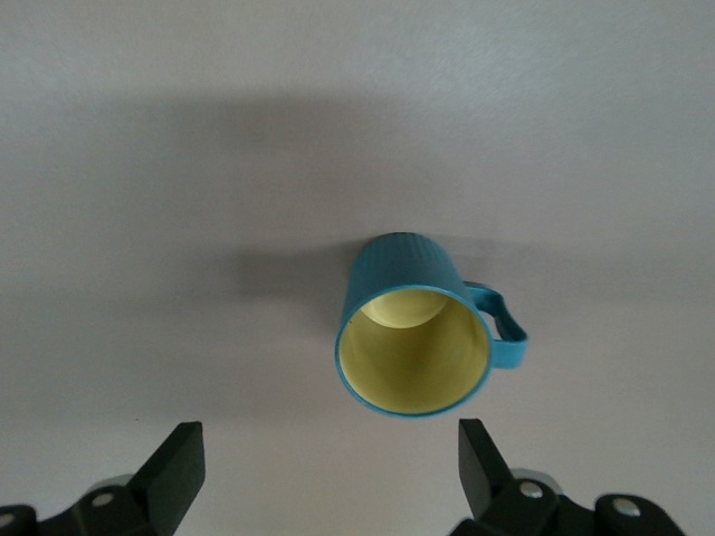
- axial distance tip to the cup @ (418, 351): 13.0 cm
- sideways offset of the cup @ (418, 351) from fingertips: right by 5.2 cm
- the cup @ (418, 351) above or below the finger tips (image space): above
